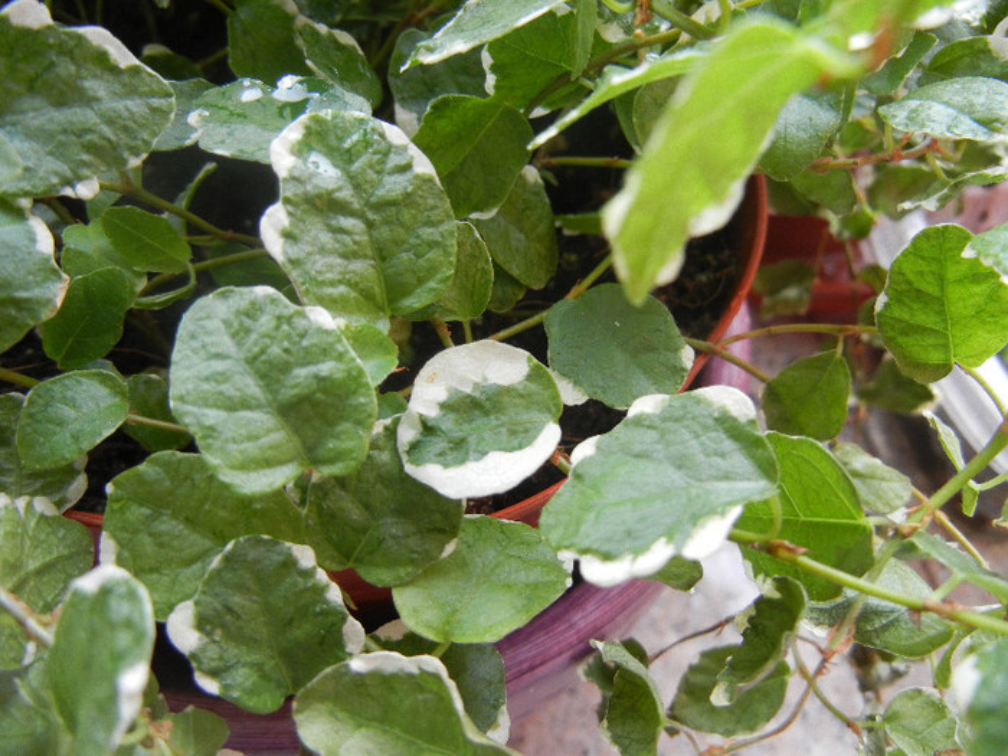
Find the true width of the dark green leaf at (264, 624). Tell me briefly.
0.9 inches wide.
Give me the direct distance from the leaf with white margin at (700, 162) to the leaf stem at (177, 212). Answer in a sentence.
My estimate is 5.1 inches.
